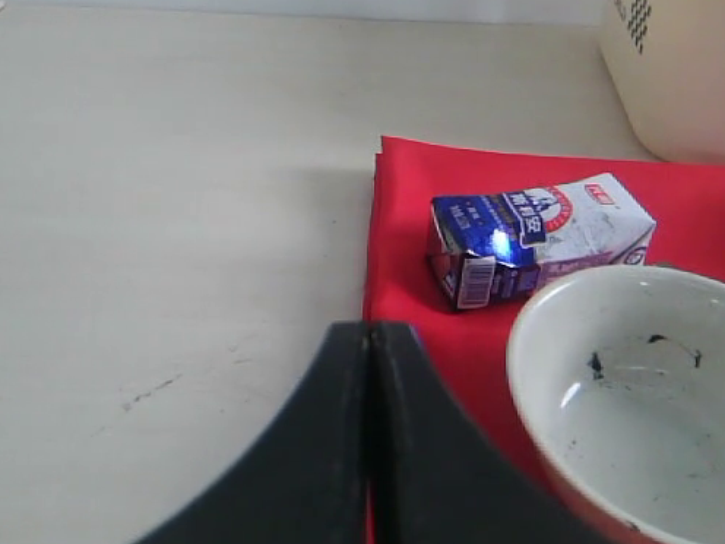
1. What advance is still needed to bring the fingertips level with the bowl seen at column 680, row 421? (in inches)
It's 5.9 in.
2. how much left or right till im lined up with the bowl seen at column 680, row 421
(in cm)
About 12.9 cm to the right.
